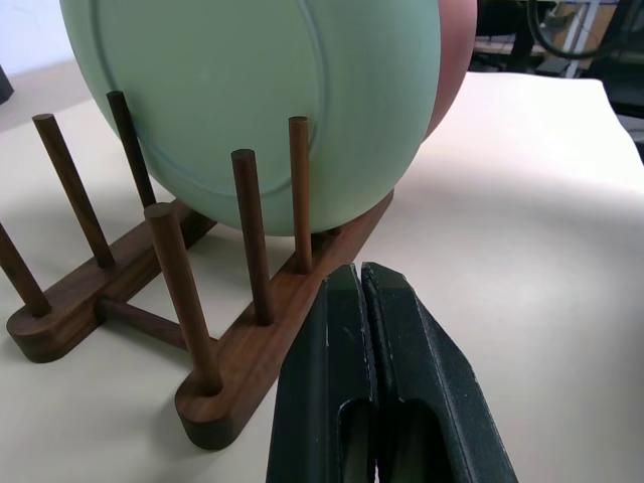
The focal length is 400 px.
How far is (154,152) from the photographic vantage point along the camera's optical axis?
20.9cm

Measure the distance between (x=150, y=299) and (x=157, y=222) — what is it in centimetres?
12.6

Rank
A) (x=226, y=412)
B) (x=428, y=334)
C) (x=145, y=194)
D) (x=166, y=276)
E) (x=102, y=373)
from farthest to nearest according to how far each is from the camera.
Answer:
(x=145, y=194) > (x=102, y=373) > (x=226, y=412) > (x=166, y=276) > (x=428, y=334)

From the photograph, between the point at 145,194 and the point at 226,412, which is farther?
the point at 145,194

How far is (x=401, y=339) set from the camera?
68 millimetres

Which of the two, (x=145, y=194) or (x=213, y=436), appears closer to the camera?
(x=213, y=436)

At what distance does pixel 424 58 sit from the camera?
147 millimetres

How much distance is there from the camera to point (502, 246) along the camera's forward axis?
24.6 cm

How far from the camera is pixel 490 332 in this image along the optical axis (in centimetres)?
19.0

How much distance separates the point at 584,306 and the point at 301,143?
16.8cm

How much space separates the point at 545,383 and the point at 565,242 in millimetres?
119

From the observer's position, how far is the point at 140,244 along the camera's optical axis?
22.1 cm

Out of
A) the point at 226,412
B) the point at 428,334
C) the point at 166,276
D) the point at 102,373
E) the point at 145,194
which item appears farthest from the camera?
the point at 145,194

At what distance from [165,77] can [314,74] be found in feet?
0.253

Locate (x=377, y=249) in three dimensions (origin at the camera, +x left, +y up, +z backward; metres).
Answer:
(-0.034, -0.004, -0.244)

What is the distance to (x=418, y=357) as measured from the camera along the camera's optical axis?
65 millimetres

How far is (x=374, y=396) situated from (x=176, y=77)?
170mm

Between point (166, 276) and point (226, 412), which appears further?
point (226, 412)

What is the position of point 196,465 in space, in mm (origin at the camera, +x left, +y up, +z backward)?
(44, -79, -140)

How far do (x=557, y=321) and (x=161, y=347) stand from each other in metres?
0.191

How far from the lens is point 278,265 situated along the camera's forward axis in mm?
231

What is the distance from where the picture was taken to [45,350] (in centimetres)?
17.3

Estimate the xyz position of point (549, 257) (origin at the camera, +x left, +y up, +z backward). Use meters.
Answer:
(-0.137, -0.009, -0.238)
